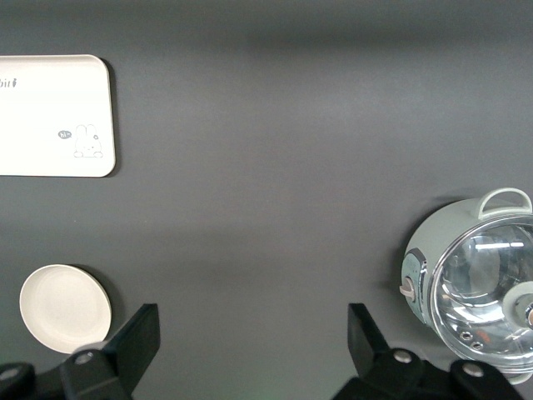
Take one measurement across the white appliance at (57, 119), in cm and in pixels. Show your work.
Real size ≈ 22.2 cm
Edges: (57, 56), (57, 175)
Size in the image = 175 - 56 = 119 px
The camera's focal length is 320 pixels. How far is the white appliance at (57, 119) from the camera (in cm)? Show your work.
Distance = focal length · real size / size in the image = 320 · 22.2 / 119 = 59.7 cm
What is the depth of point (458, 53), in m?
0.527
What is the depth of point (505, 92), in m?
0.531
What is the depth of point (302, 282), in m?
0.626
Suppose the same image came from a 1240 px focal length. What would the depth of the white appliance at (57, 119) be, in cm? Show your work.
Distance = focal length · real size / size in the image = 1240 · 22.2 / 119 = 231.3 cm
